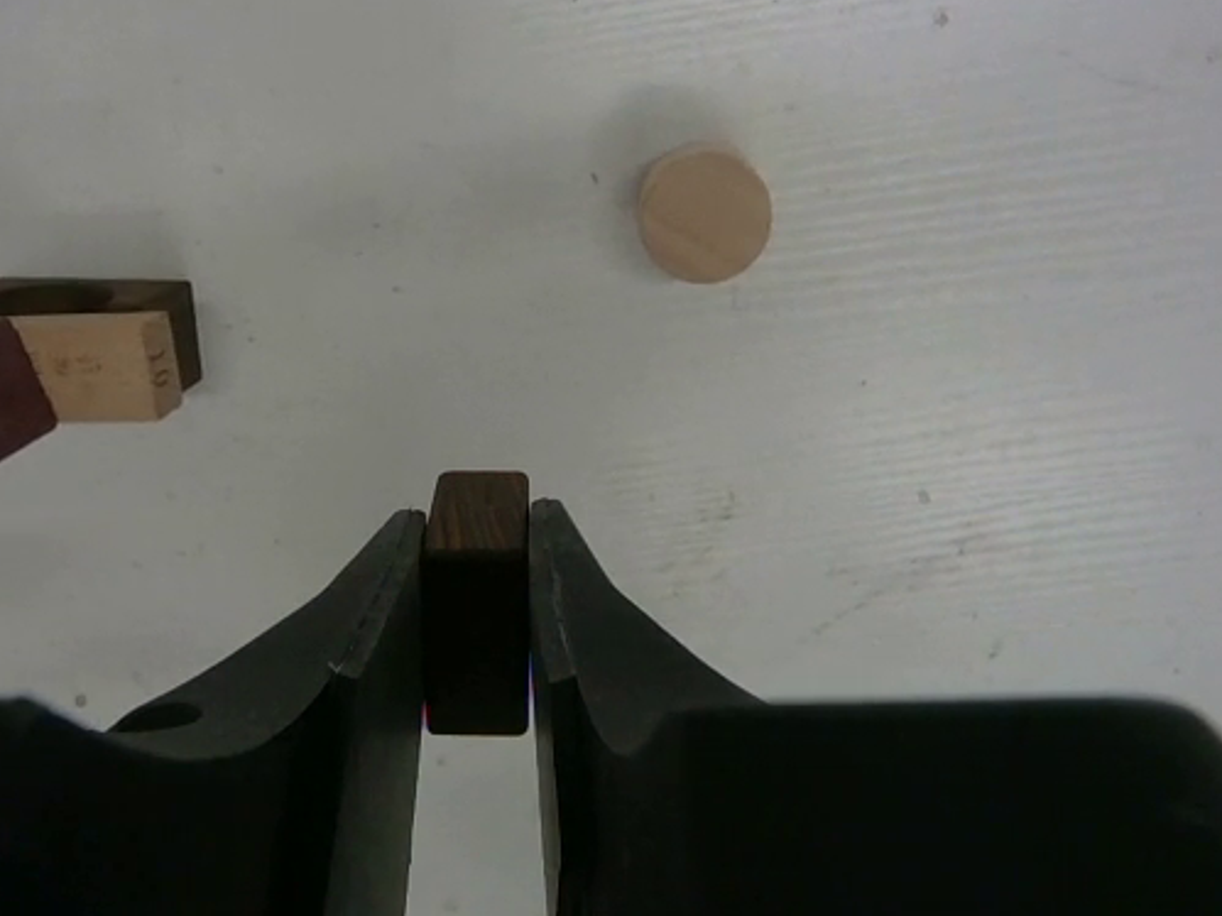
If a reach ended at the dark brown block at (476,581) instead of the pale beige cylinder at (706,211), which way must the arm go to fix it, left or right?
Right
Trimming the picture strip by strip from its bottom, does the pale beige cylinder at (706,211) survive longer than the dark brown block at (476,581)?
Yes
If the pale beige cylinder at (706,211) tows the dark brown block at (476,581) behind it, which way is the pair heading in the image, right or left?
Right
